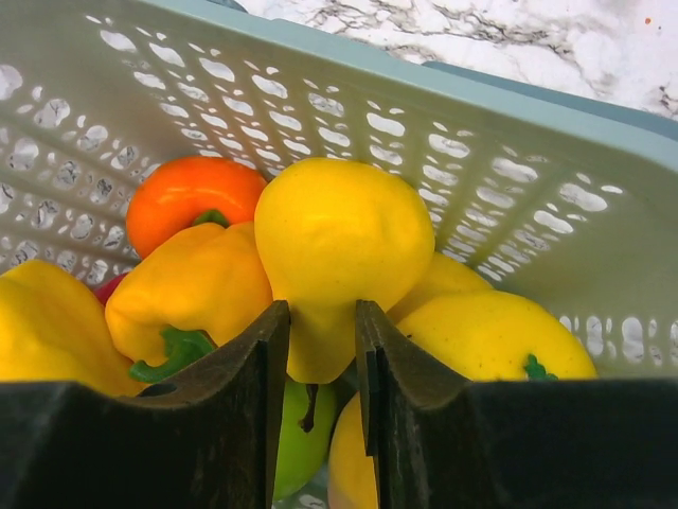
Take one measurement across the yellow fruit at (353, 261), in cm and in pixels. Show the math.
Physical span ≈ 6.1 cm
Endpoints: (270, 282), (434, 242)
Apparent span = √((434 − 270)² + (282 − 242)²) = 169 px
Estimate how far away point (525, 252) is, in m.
0.170
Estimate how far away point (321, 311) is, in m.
0.146
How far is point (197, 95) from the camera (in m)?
0.175
